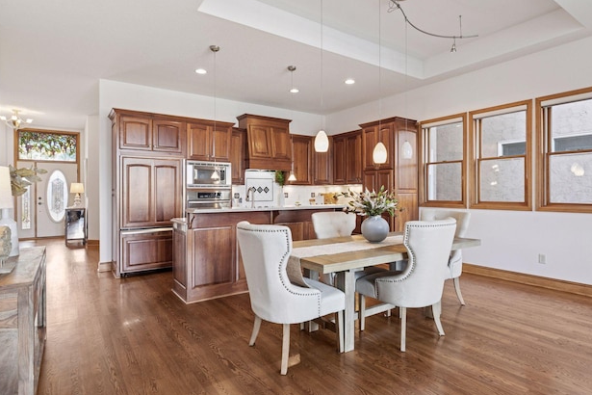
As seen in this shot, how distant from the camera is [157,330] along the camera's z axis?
9.69ft

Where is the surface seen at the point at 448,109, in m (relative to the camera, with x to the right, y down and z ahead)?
(2.39, -1.38, 5.36)

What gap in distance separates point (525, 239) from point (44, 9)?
6.02 m

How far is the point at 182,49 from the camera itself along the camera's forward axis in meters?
4.12

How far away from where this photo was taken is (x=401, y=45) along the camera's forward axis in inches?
187

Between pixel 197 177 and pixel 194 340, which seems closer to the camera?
pixel 194 340

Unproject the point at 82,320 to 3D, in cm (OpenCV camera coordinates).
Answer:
(-202, 116, 320)

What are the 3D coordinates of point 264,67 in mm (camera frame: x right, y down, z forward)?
(-446, -1811, 4744)

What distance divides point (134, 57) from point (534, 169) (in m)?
5.34

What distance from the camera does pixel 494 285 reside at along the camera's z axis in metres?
4.37

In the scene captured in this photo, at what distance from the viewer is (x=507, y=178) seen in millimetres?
4799

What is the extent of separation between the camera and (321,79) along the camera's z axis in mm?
5282

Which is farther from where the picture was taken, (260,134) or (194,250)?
(260,134)

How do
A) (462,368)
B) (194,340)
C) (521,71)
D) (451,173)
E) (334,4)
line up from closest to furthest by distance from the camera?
1. (462,368)
2. (194,340)
3. (334,4)
4. (521,71)
5. (451,173)

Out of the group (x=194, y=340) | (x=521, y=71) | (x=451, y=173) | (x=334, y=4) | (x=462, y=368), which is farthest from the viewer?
(x=451, y=173)

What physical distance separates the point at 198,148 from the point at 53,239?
20.3 feet

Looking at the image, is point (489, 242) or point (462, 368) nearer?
point (462, 368)

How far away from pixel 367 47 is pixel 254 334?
3885 mm

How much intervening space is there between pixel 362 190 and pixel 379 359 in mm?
4342

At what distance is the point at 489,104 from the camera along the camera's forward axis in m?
4.84

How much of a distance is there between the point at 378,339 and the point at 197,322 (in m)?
1.63

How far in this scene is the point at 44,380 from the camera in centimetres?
218

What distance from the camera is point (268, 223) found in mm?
4287
